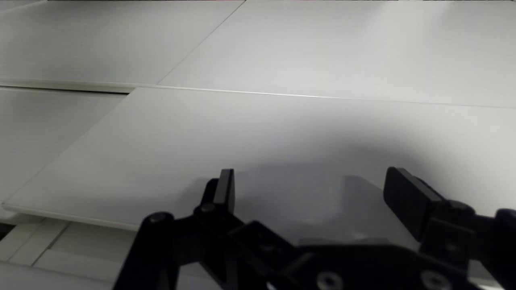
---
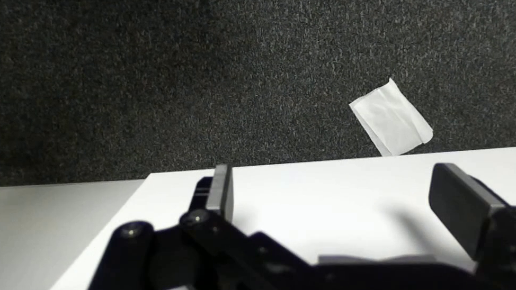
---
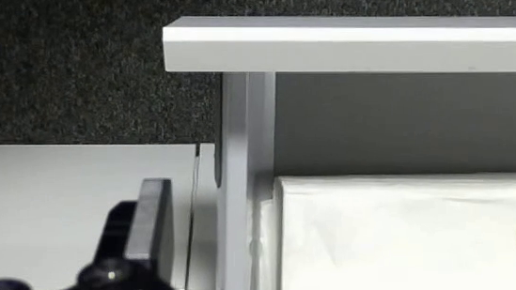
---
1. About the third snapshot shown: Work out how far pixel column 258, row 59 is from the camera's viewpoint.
10.6 inches
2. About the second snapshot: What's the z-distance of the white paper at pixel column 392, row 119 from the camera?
38.3 inches
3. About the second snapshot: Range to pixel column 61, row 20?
37.2 inches
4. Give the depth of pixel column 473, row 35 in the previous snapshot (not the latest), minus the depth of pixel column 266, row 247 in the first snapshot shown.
33.1 inches
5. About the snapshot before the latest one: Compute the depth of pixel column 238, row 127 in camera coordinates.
39.9 inches
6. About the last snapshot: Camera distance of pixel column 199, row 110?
44.2 inches
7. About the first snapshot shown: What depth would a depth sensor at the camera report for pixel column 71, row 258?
6.7 inches
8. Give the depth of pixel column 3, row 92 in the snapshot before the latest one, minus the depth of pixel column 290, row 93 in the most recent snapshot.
24.0 inches
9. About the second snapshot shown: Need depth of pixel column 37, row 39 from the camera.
37.8 inches
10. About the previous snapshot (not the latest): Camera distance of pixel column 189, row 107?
39.4 inches
